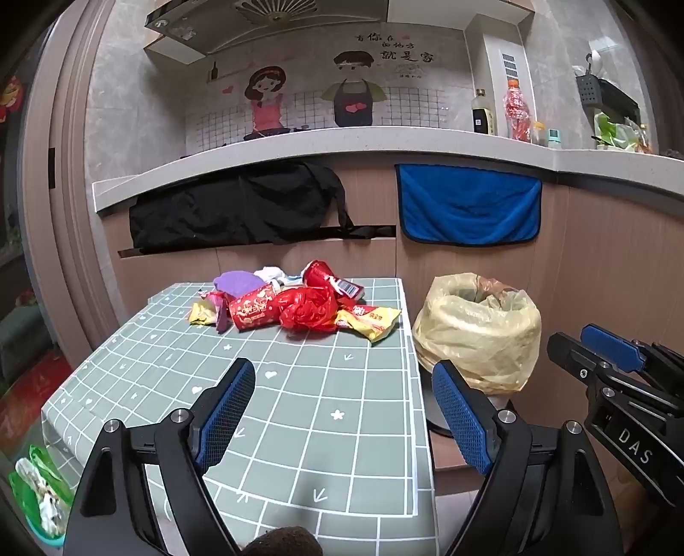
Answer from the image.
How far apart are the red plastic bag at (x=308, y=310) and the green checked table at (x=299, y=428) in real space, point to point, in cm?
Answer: Roughly 17.2 centimeters.
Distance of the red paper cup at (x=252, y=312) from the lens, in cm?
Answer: Close to 40.7 centimeters.
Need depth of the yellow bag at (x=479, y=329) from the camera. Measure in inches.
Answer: Approximately 14.8 inches.
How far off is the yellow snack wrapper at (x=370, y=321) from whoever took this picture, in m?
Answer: I'd estimate 0.399 meters.
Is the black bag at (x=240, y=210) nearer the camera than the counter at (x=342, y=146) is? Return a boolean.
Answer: False
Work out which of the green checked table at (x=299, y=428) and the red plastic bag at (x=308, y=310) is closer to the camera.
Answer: Should be the green checked table.
